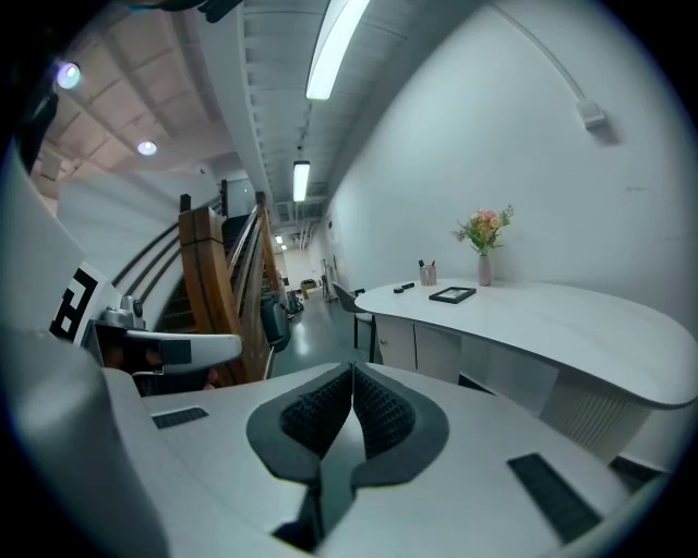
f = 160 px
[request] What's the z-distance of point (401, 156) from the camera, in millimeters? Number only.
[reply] 1098
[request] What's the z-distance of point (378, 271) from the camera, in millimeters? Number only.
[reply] 1831
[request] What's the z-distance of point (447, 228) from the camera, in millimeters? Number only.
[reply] 889
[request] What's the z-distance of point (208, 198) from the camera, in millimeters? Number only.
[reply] 3030
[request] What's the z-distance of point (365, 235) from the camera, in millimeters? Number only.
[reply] 1995
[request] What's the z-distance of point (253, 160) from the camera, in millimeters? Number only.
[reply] 1720
